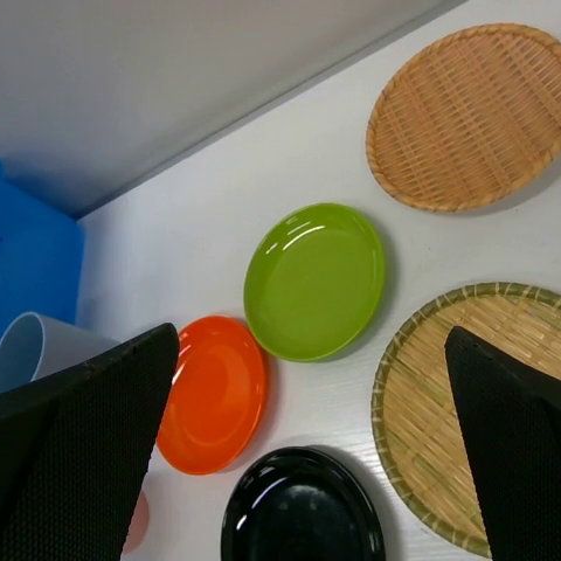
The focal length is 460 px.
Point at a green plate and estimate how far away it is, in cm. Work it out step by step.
Pixel: (316, 271)
Endpoints: (314, 206), (314, 360)
Size in the image = 360 - 206 = 154 px
Physical size ≈ 14.7 cm
Distance from the camera = focal length * physical size / size in the image = 460 * 14.7 / 154 = 43.9 cm
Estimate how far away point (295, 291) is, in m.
0.438
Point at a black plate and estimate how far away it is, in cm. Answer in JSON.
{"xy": [298, 507], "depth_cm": 36.8}
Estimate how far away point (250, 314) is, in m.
0.442
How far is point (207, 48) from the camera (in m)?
0.487
